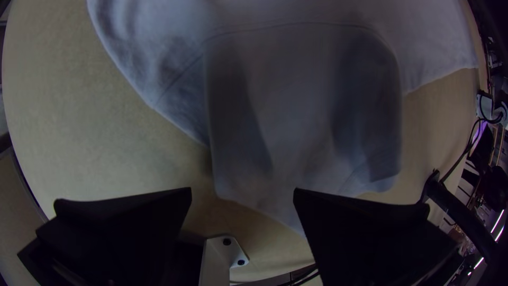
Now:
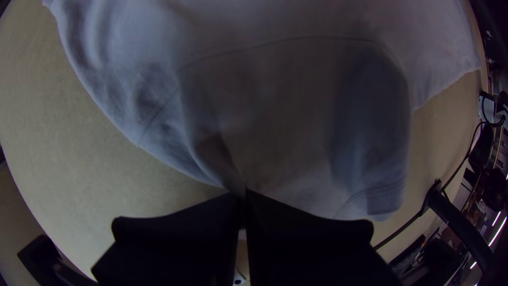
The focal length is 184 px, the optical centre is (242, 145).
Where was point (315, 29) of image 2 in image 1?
[316, 17]
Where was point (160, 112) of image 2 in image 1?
[179, 77]
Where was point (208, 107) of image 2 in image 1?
[225, 75]
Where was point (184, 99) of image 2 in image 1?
[205, 67]
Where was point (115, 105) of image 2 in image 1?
[139, 72]
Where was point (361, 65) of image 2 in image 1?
[356, 49]
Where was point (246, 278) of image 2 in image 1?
[250, 259]
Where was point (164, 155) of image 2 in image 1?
[181, 118]
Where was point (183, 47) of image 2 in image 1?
[206, 25]
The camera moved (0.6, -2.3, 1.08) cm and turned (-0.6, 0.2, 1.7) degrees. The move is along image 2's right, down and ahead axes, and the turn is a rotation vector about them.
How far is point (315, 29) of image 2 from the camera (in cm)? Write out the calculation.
In image 1: (316, 17)
Lens distortion: too large to triangulate
Estimated depth: about 7.9 cm
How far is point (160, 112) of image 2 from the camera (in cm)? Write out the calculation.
In image 1: (179, 77)
Lens distortion: too large to triangulate
Estimated depth: about 9.2 cm
